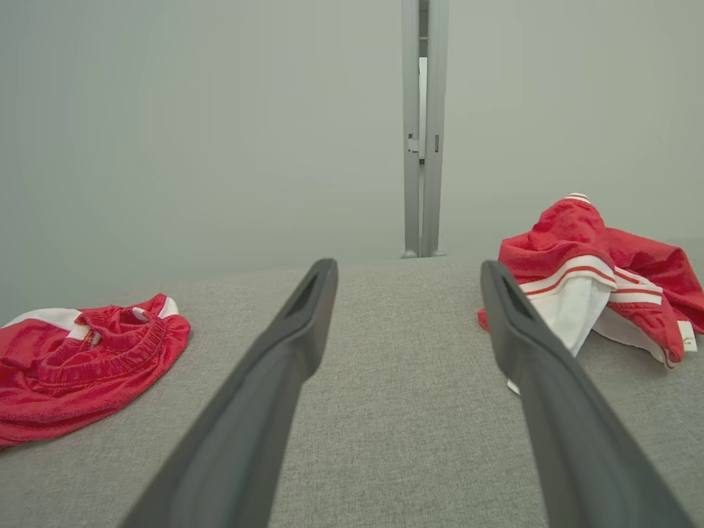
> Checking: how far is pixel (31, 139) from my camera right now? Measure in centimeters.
Estimated at 70.8 cm.
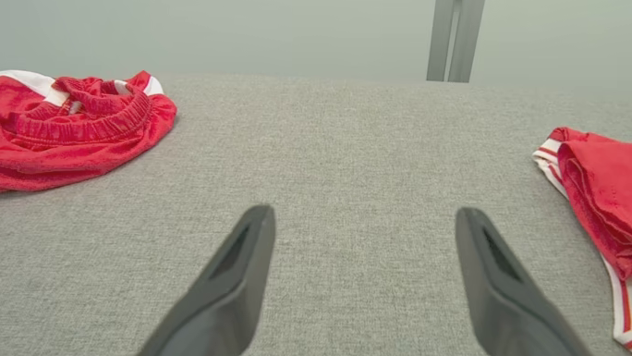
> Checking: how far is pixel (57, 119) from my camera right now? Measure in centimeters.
Estimated at 36.1 cm.
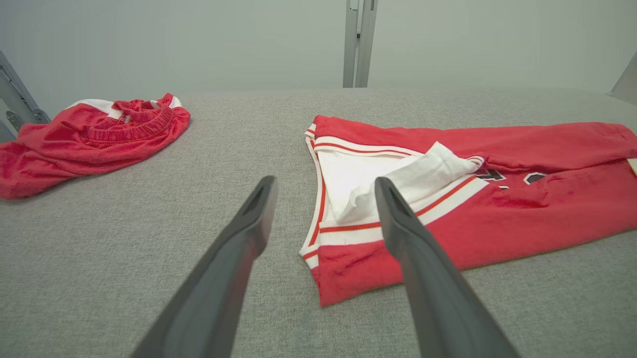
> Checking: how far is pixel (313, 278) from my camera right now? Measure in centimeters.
Estimated at 17.8 cm.
